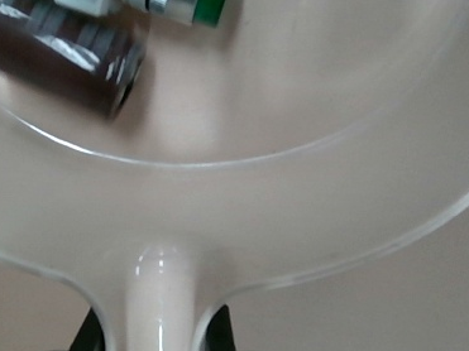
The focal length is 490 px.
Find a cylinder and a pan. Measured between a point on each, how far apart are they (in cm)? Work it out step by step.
Cylinder: pixel (58, 52), depth ≈ 17.5 cm
Pan: pixel (349, 48), depth ≈ 18.1 cm
Difference across the image ≈ 10.6 cm
Depth difference = 18.1 - 17.5 = 0.6 cm
Total distance = √(difference across the image² + depth difference²) = √(10.6² + 0.6²) = 10.6 cm
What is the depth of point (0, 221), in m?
0.153
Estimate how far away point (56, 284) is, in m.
0.423
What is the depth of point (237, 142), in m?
0.192
